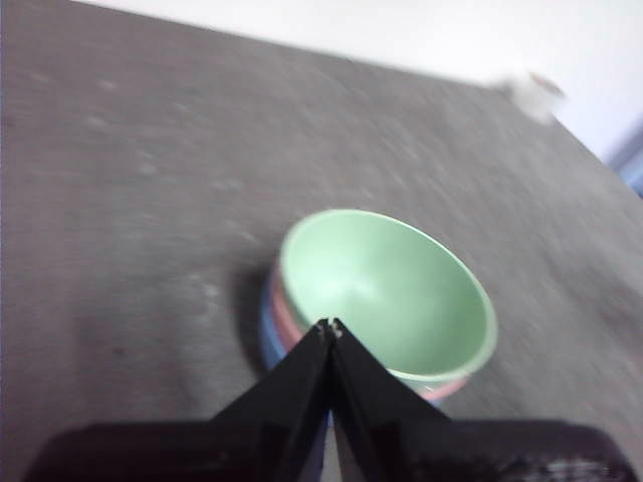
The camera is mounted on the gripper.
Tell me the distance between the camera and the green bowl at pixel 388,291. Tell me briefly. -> Maybe 39.4 cm.
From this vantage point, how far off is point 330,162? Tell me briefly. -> Estimated at 58.9 cm.
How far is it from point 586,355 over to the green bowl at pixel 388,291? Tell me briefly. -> That's roughly 28.4 cm.
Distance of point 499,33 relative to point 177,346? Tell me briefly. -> It comes to 90.4 cm.
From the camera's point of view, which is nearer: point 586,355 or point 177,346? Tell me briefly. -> Point 177,346 is closer to the camera.
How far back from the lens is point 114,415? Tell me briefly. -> 29.3 cm, roughly.
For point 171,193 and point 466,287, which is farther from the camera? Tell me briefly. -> The farther one is point 171,193.
